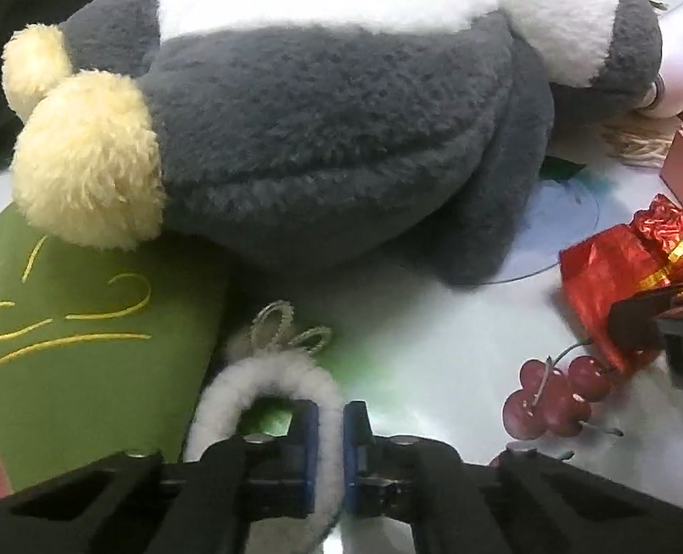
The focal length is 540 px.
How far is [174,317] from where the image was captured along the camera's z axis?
0.14 m

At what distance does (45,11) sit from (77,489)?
0.25 m

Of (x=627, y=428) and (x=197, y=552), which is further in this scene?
(x=627, y=428)

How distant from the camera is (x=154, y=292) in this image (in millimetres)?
144

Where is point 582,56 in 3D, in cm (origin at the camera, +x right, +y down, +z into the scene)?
(10.2, -9.3, 19.7)

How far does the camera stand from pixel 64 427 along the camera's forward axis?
12.2cm

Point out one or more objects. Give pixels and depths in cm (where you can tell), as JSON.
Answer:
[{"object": "green plush", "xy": [81, 341], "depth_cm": 13.1}, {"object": "fruit-print tablecloth", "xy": [440, 327], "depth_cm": 19.4}, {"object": "white fluffy ring", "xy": [260, 391]}]

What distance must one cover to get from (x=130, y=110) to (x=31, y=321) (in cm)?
6.5

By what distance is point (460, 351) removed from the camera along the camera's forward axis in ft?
0.62

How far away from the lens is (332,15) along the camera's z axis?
0.464 ft

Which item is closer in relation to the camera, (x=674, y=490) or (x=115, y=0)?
(x=674, y=490)

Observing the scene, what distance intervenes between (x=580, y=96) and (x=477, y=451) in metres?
0.16

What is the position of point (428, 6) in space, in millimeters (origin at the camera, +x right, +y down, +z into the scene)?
(29, -89, 159)

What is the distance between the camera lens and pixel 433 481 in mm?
88

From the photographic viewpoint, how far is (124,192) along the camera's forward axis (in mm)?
120

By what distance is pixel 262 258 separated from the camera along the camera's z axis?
0.500ft

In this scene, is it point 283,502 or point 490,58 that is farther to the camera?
point 490,58

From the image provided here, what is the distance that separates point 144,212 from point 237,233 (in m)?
0.03
